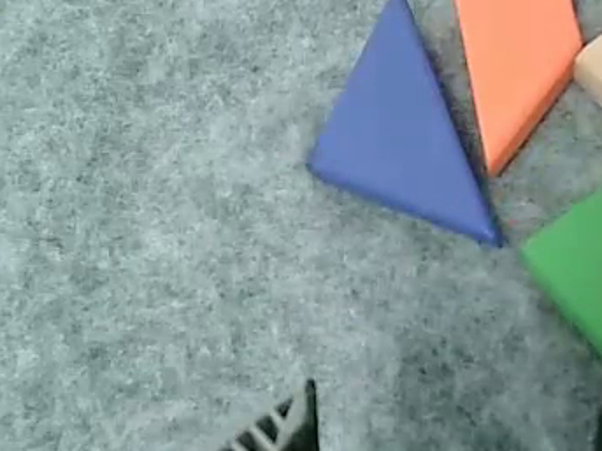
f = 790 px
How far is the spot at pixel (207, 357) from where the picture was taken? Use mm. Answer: 177
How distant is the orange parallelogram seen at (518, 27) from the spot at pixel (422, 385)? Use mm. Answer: 81
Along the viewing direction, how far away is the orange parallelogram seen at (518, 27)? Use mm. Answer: 174
